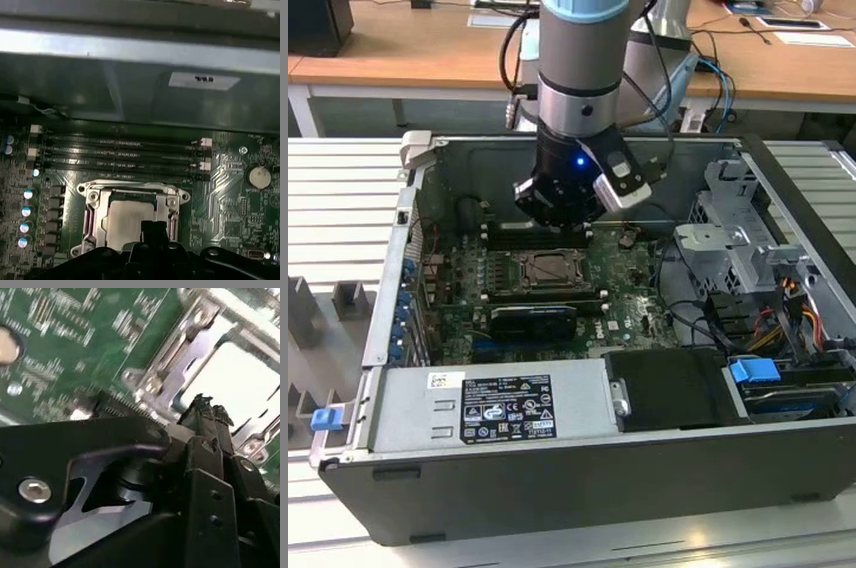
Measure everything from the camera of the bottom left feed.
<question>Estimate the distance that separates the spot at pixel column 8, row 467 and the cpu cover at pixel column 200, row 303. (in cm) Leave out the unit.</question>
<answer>12.9</answer>
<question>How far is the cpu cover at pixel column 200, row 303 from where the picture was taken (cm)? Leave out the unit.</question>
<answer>17.1</answer>
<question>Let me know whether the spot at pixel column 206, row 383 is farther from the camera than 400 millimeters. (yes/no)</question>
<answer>No.</answer>
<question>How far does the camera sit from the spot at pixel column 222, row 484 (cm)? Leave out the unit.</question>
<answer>9.7</answer>
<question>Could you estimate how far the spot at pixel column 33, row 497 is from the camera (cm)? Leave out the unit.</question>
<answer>7.1</answer>
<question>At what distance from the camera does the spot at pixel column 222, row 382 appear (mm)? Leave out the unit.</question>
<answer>186</answer>
